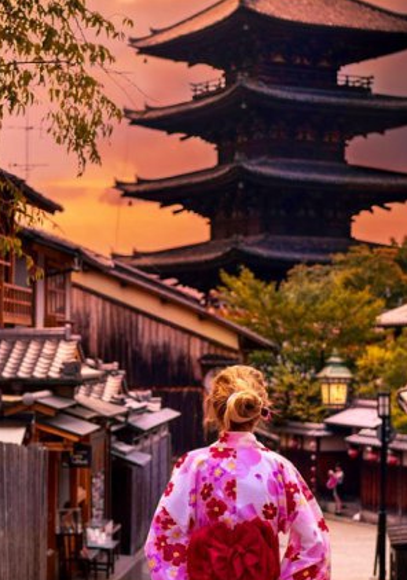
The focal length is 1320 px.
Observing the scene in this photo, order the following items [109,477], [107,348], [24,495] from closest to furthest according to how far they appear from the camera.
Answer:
1. [24,495]
2. [109,477]
3. [107,348]

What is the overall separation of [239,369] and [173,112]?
155 feet

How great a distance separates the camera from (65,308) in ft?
86.4

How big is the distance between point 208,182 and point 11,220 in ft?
132

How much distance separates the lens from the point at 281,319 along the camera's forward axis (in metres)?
42.8

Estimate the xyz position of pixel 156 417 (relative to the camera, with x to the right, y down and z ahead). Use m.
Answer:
(-0.98, 2.63, 27.29)

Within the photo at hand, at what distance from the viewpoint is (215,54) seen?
174 ft

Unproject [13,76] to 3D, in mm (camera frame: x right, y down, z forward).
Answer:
(-1165, -1309, 8195)

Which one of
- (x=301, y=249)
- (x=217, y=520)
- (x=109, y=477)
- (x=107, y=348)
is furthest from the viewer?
(x=301, y=249)

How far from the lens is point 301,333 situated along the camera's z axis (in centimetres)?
4267

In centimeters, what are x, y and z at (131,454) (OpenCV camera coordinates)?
(-129, 295, 2375)

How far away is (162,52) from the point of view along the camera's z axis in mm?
53074

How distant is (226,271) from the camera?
164 ft

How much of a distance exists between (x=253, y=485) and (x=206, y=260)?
44.6 meters

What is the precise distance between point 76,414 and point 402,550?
5.48 m

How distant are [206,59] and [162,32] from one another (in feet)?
6.88

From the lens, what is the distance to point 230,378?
15.9 feet

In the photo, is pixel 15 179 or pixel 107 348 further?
pixel 107 348

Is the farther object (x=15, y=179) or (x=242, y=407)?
(x=15, y=179)

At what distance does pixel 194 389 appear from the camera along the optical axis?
3632 cm

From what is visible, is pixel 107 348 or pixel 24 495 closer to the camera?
pixel 24 495

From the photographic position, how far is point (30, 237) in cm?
2283

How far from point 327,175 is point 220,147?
19.1 ft
